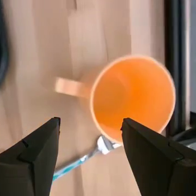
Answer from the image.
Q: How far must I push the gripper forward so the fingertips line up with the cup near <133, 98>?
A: Along where the gripper points, the separation between its tips and the cup near <133, 98> is 0.130 m.
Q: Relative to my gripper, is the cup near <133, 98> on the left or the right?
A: Relative to my fingers, the cup near <133, 98> is on my right.
